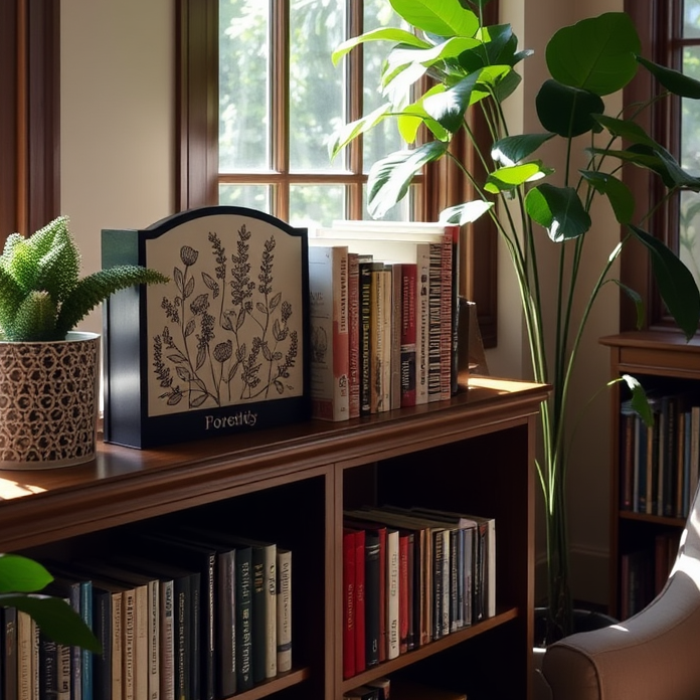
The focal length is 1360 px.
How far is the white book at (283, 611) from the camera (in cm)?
205.5
